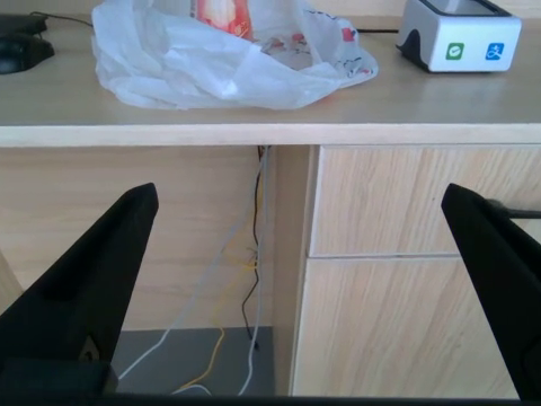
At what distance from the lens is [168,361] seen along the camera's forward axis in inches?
44.81

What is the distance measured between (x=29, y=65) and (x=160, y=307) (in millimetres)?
890

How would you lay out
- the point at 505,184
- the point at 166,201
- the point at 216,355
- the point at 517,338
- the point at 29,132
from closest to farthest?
the point at 517,338 → the point at 29,132 → the point at 505,184 → the point at 166,201 → the point at 216,355

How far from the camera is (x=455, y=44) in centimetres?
40.0

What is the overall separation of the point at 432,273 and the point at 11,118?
1.485 feet

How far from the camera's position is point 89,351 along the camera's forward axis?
0.079 metres

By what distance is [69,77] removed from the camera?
16.02 inches

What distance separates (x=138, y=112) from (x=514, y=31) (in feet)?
1.334

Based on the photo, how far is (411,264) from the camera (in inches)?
16.22

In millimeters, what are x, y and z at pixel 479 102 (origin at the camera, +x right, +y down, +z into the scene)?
(200, -96, 345)

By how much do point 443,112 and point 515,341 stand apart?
28.0cm

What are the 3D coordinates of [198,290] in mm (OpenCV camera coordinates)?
(-222, 272, 1123)

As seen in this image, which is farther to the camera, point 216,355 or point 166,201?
point 216,355

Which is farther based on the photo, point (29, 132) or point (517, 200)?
point (517, 200)

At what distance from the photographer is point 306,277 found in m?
0.420

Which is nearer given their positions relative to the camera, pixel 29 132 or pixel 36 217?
pixel 29 132

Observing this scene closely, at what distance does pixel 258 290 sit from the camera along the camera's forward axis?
1.103 meters

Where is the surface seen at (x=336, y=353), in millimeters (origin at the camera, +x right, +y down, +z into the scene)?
(91, 210, 501)

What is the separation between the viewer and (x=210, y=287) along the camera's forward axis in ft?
3.657

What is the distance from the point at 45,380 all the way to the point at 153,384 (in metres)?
1.203

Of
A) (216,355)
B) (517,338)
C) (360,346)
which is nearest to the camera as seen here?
(517,338)

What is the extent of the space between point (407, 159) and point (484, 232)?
0.237 m

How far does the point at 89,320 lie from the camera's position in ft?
0.262
